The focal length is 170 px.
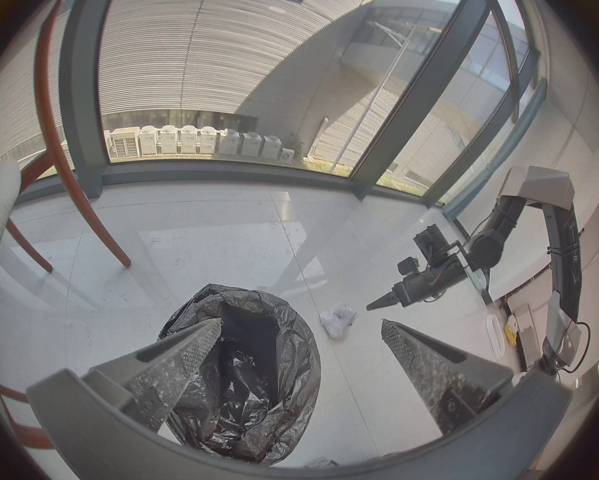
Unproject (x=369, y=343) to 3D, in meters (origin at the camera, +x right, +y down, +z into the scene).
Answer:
(0.268, 0.395, 0.563)

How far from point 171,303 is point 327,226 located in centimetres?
67.9

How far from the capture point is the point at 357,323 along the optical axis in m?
0.597

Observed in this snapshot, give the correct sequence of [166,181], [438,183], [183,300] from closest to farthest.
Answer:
[183,300], [166,181], [438,183]

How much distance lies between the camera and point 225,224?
0.578 meters

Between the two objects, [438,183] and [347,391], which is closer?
[347,391]

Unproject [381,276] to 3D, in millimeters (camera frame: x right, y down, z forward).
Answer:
(398, 177, 768)

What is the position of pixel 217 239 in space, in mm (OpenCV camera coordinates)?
(-275, -1, 534)

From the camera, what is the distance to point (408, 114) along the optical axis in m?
0.649

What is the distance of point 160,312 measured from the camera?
356 millimetres

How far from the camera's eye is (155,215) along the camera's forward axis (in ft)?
1.596

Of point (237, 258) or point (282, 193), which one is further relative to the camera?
point (282, 193)

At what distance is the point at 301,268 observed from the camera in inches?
24.03

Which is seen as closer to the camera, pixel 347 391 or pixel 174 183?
pixel 347 391

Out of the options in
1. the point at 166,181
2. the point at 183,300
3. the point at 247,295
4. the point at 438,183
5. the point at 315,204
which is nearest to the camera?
the point at 247,295

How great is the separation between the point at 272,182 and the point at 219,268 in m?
0.509

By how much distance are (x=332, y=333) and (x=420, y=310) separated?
1.926ft

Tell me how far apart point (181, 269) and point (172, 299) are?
0.091 metres

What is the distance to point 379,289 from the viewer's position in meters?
0.720

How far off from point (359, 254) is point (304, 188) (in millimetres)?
445

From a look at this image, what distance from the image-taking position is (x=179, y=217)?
52.0 cm

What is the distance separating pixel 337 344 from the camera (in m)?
0.521

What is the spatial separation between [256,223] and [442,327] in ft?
3.769
